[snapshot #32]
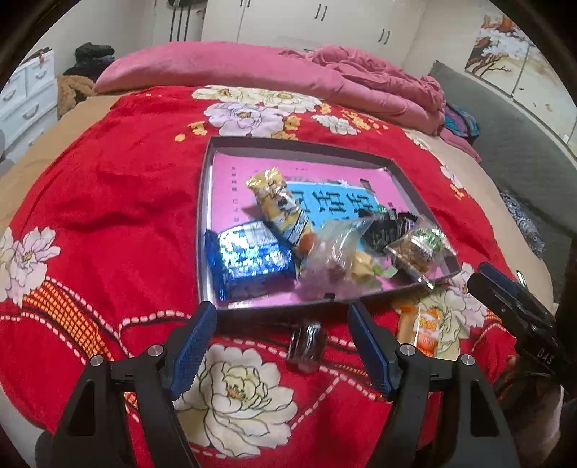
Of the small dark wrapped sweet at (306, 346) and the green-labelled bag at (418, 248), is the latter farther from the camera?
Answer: yes
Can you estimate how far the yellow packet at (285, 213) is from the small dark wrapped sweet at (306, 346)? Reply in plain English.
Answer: It comes to 4.7 inches.
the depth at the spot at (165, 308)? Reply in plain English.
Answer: Around 5.8 inches.
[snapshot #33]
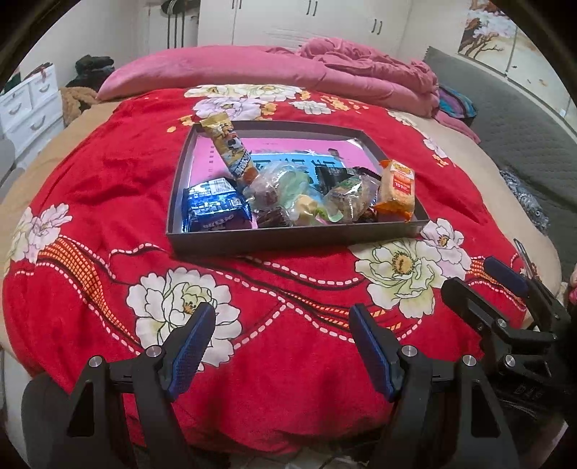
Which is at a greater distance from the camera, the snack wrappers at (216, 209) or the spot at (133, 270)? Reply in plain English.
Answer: The snack wrappers at (216, 209) sits farther back.
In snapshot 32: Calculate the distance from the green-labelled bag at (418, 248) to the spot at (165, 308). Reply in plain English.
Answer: About 9.2 inches apart.
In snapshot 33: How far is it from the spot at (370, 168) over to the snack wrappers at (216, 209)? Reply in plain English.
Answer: Close to 10.2 inches.
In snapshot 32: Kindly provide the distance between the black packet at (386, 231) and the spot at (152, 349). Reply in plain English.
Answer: About 9.4 inches, straight-line.
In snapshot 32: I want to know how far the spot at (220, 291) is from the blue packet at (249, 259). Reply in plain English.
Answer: I get 1.3 inches.
